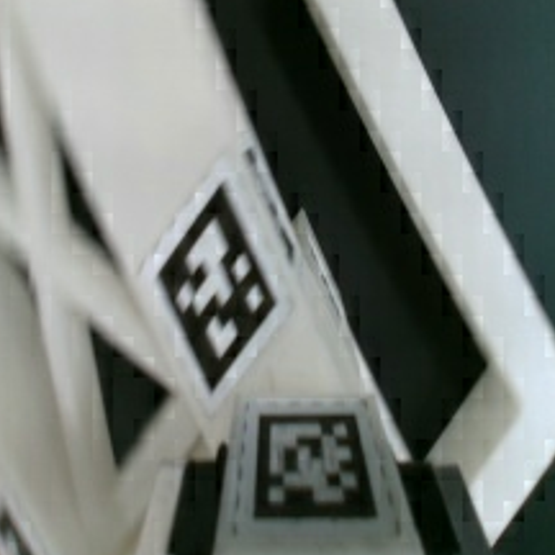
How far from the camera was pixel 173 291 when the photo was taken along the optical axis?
92mm

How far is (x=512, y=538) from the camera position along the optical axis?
0.208 meters

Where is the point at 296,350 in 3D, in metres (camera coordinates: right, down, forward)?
(0.004, 0.009, 0.093)

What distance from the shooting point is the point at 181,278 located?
0.301 ft

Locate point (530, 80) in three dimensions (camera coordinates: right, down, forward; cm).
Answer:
(11.2, -4.9, 17.8)

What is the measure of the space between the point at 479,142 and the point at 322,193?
71 mm

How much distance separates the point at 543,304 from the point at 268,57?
144 millimetres

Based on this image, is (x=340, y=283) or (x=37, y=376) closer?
(x=37, y=376)

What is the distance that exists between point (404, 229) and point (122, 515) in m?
0.134

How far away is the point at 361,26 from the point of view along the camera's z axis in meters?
0.148

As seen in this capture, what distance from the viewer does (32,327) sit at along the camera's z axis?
11.3cm

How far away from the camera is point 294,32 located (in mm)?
175

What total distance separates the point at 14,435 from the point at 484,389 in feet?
0.599

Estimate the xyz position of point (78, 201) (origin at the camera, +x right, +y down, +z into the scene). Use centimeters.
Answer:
(-9.2, -2.0, 18.8)

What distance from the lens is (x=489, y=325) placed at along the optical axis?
6.40 inches

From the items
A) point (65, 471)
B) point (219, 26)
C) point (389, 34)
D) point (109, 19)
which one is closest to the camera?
point (109, 19)

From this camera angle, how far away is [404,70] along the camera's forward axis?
0.491 ft

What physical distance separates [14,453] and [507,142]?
0.196 m

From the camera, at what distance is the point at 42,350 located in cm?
11.4

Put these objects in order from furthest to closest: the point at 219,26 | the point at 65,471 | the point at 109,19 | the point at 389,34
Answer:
1. the point at 219,26
2. the point at 389,34
3. the point at 65,471
4. the point at 109,19

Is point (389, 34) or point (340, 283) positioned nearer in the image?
point (389, 34)

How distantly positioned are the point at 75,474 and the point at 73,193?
0.332 feet

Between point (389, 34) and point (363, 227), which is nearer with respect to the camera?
point (389, 34)
